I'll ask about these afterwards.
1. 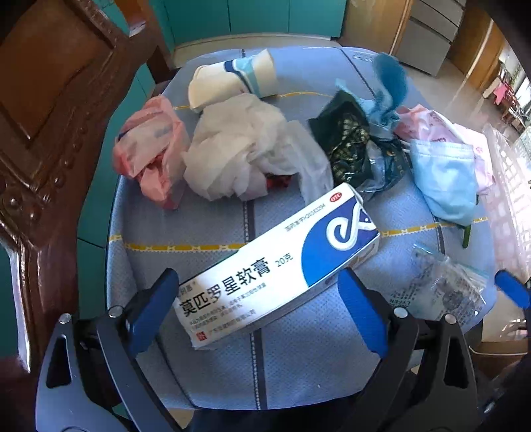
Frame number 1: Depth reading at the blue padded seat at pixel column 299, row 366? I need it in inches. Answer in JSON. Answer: {"answer_in": 3.8}
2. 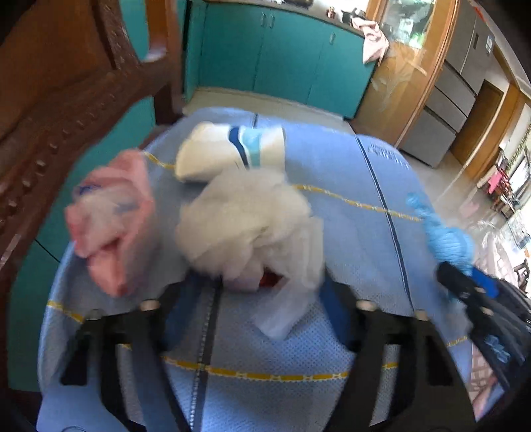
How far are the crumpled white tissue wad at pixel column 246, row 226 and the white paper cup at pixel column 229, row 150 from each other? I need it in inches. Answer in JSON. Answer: {"answer_in": 3.0}
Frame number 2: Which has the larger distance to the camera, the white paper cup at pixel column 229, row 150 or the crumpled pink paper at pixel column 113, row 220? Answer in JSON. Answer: {"answer": "white paper cup"}
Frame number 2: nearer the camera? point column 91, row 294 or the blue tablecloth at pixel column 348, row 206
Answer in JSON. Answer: {"answer": "point column 91, row 294"}
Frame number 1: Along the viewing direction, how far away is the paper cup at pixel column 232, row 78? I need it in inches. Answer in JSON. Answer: {"answer_in": 5.5}
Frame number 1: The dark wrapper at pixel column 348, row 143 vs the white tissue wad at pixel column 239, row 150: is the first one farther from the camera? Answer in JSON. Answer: {"answer": true}
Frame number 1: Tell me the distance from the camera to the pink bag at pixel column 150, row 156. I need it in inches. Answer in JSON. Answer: {"answer_in": 3.7}
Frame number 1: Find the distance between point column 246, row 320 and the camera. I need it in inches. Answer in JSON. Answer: {"answer_in": 3.4}
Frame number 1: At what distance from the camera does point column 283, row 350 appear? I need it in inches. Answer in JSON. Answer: {"answer_in": 4.0}
